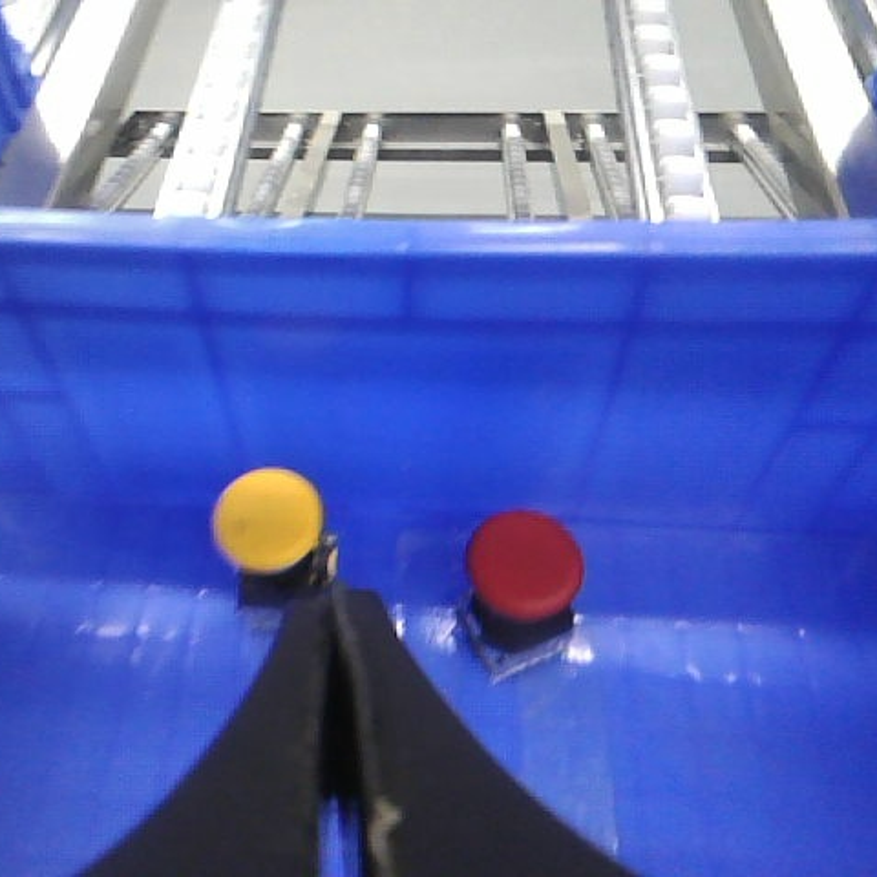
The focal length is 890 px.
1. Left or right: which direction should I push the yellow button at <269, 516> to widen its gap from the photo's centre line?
left
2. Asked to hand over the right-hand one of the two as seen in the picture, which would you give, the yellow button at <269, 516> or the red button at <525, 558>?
the red button
